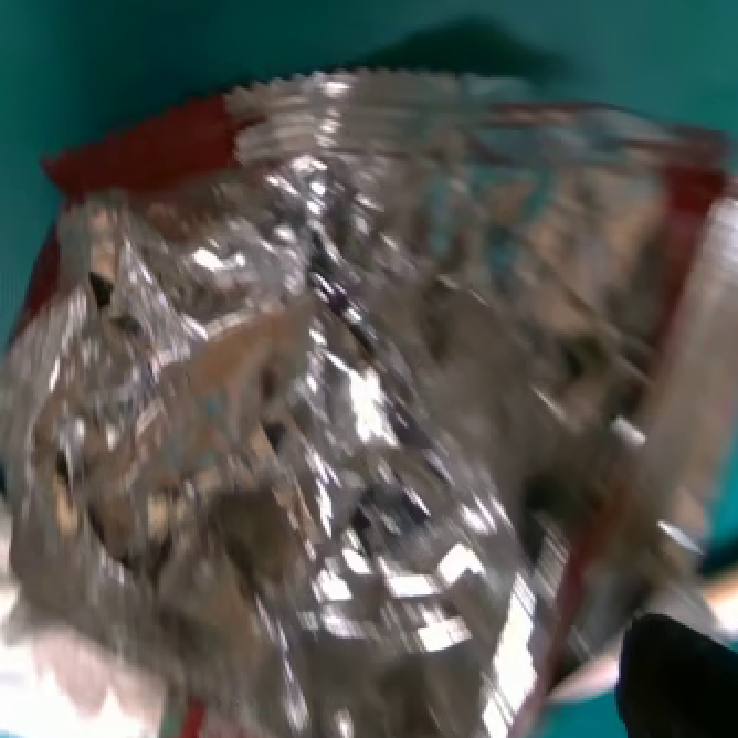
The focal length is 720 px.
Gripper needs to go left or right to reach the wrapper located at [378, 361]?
Pretty sure it's right.
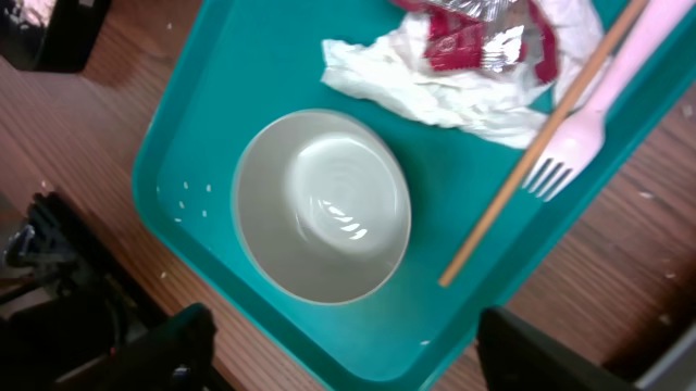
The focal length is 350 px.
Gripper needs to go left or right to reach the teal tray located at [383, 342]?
Pretty sure it's right.
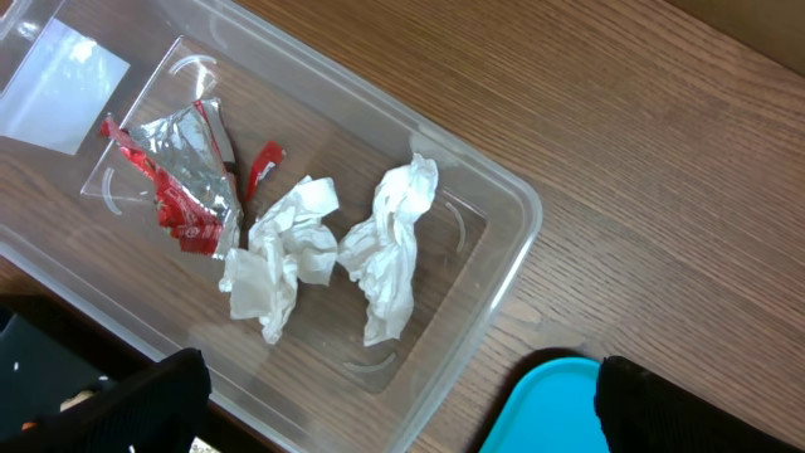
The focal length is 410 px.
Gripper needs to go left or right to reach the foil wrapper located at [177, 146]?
Pretty sure it's left.
